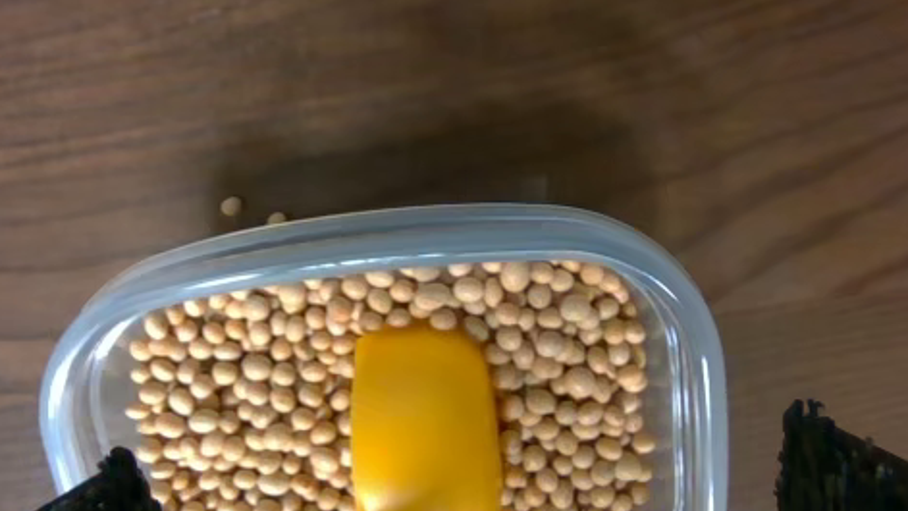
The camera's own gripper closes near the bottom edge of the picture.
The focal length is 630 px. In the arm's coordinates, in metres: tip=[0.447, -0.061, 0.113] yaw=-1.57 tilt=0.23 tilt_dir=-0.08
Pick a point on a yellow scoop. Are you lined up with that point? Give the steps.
Yellow scoop: pixel (425, 446)
Spot straight below the gripper: (440, 353)
Error right in the image ≈ -0.003 m
Error up in the image ≈ -0.021 m
Image right, in the arm's axes = (cos(yaw), sin(yaw)) = (cos(-1.57), sin(-1.57)) = (0.001, -1.000)
Image up, in the arm's axes = (-sin(yaw), cos(yaw)) = (1.000, 0.001)
Move = error right * image right + error up * image up = -0.003 * (0.001, -1.000) + (-0.021) * (1.000, 0.001) = (-0.021, 0.003) m
Goal = tip + move = (0.447, -0.061) + (-0.021, 0.003) = (0.426, -0.058) m
Distance to move = sqrt((-0.021)^2 + 0.003^2) = 0.021 m
Lined up (within 0.02 m)? 0.021 >= 0.02, so no
